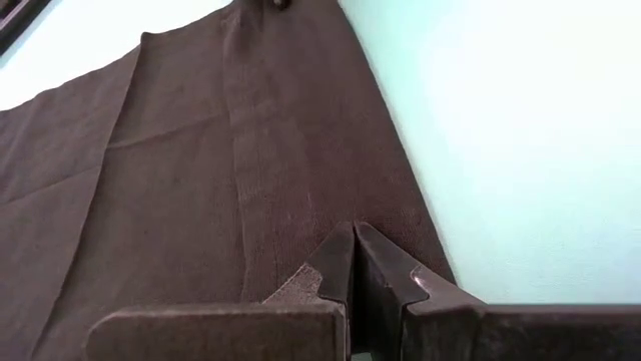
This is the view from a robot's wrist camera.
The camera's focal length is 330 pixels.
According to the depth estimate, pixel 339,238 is 9 cm from the camera.
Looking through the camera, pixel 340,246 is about 9 cm away.
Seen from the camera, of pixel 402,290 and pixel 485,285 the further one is pixel 485,285.
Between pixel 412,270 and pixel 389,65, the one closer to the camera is pixel 412,270.
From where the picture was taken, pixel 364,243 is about 9 cm away.
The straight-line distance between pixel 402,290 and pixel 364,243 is 3 cm.
